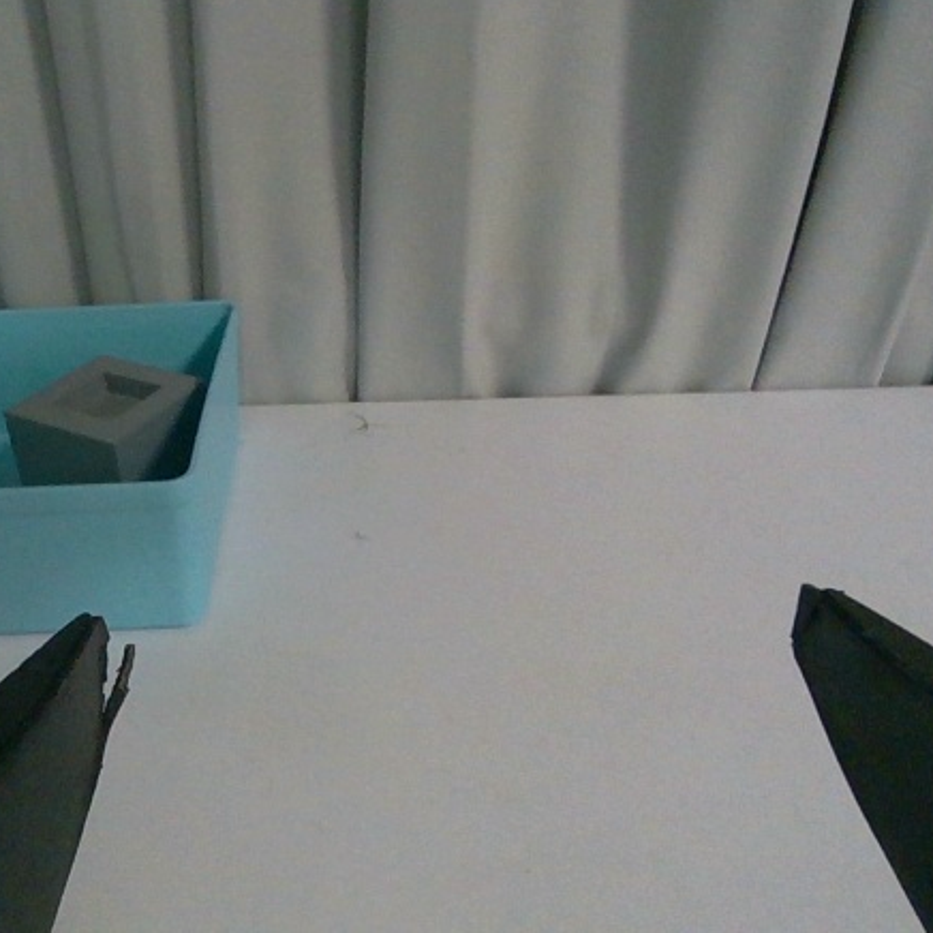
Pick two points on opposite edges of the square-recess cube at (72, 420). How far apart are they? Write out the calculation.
Physical span: about 10.5 cm
Opposite edges: (7, 423), (178, 417)
Apparent span = sqrt((178 - 7)^2 + (423 - 417)^2) = 171 px
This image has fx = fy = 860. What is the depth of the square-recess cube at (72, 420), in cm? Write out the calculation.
Depth = focal length * physical span / apparent span = 860 * 10.5 / 171 = 52.8 cm
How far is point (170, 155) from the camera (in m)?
0.585
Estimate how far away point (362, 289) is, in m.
0.641
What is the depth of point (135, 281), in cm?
63.0
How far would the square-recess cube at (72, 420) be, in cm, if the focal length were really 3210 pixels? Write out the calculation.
Depth = focal length * physical span / apparent span = 3210 * 10.5 / 171 = 197.1 cm
